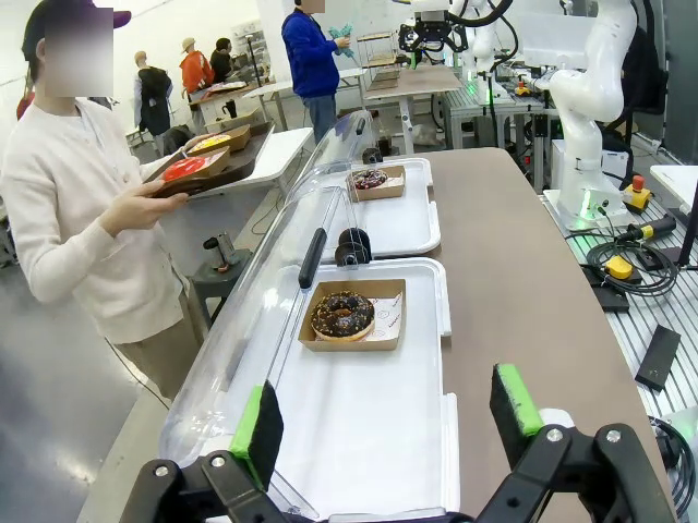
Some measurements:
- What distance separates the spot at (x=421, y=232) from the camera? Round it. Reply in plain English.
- The spot at (x=421, y=232) is at a depth of 75 centimeters.
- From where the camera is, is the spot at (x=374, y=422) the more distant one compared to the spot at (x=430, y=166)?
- Nope
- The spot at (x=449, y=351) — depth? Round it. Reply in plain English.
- The spot at (x=449, y=351) lies at roughly 51 centimeters from the camera.
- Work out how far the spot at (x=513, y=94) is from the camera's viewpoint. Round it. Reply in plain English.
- The spot at (x=513, y=94) is at a depth of 218 centimeters.
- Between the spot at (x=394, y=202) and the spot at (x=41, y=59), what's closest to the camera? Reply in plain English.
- Measured from the camera, the closer of the spot at (x=394, y=202) and the spot at (x=41, y=59) is the spot at (x=41, y=59).
